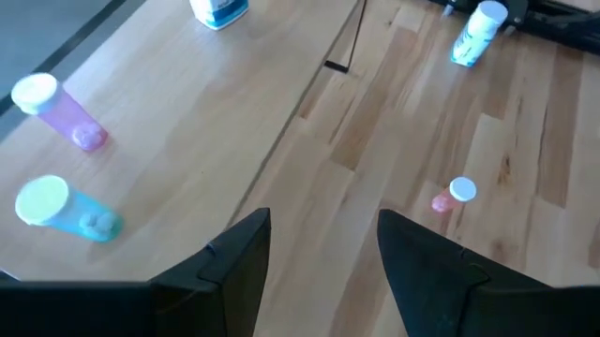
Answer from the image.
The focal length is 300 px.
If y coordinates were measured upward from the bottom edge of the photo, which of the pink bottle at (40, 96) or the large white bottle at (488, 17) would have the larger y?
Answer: The large white bottle.
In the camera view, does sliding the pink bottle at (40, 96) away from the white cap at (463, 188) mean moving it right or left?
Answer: Left.
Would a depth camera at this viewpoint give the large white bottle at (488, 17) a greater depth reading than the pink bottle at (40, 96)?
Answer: Yes.
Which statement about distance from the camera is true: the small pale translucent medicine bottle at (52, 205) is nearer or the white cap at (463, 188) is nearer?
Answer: The small pale translucent medicine bottle is nearer.
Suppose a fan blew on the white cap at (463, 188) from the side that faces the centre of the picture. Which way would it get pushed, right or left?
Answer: Right.
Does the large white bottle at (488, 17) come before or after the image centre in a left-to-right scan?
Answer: After.
